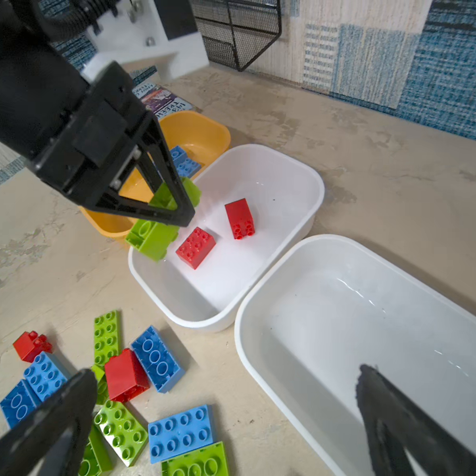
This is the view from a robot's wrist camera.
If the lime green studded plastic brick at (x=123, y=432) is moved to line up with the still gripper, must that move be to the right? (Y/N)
Y
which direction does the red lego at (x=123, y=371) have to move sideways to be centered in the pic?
right
